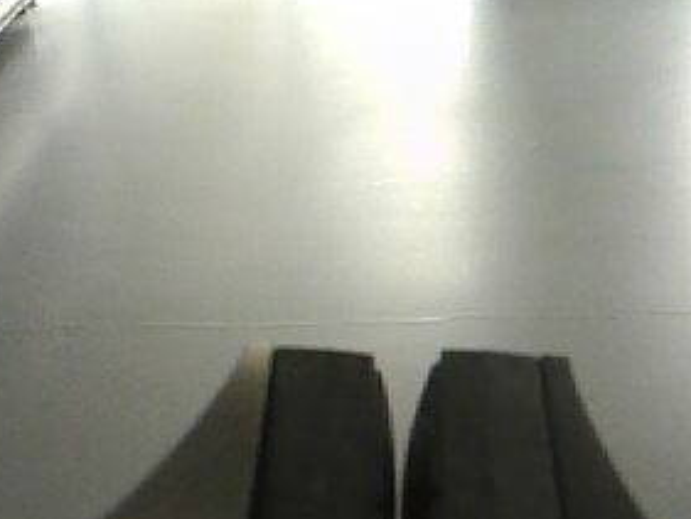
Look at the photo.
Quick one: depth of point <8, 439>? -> The camera is 181.2cm from point <8, 439>.
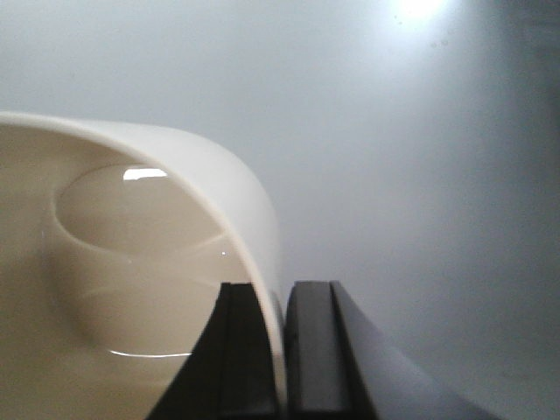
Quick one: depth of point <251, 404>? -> The camera is 7.0cm from point <251, 404>.
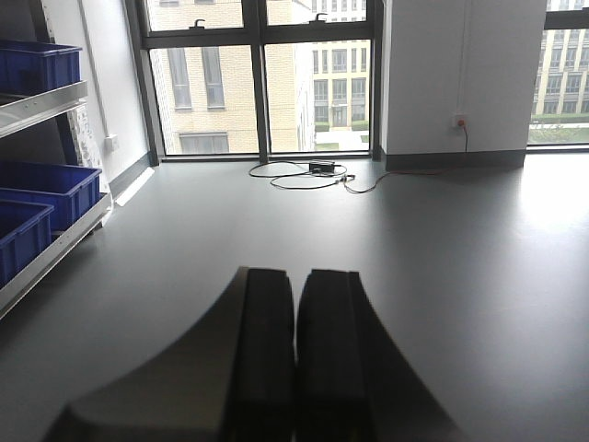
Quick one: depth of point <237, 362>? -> The camera is 8.2cm from point <237, 362>.
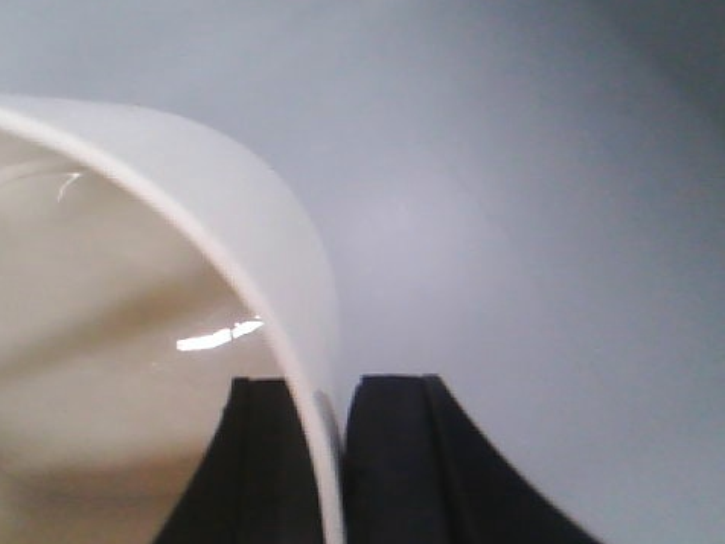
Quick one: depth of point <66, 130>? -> The camera is 10.1cm from point <66, 130>.
